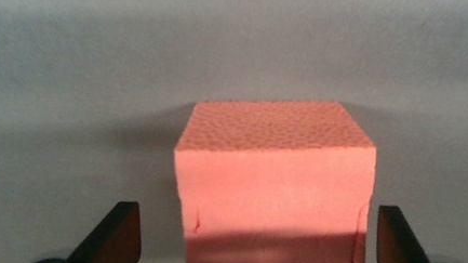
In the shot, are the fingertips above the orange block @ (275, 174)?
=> No.
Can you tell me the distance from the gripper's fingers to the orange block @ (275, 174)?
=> About 58 millimeters from the orange block @ (275, 174).
